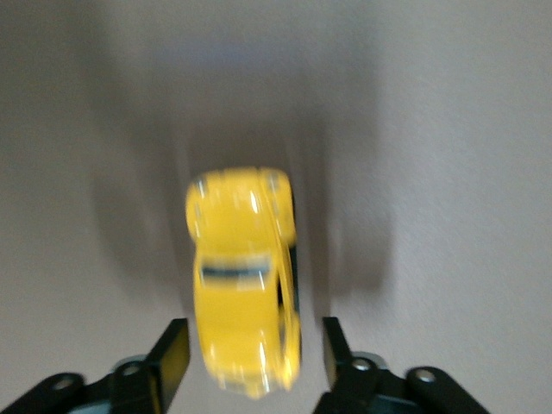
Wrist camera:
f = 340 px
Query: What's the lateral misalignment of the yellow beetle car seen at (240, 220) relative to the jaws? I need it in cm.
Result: I need to move sideways to line up with the yellow beetle car seen at (240, 220), and the move is 0.4 cm left.
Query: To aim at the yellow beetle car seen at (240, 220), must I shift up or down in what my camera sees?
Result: To point right at the yellow beetle car seen at (240, 220), the image-frame shift for the gripper is up.
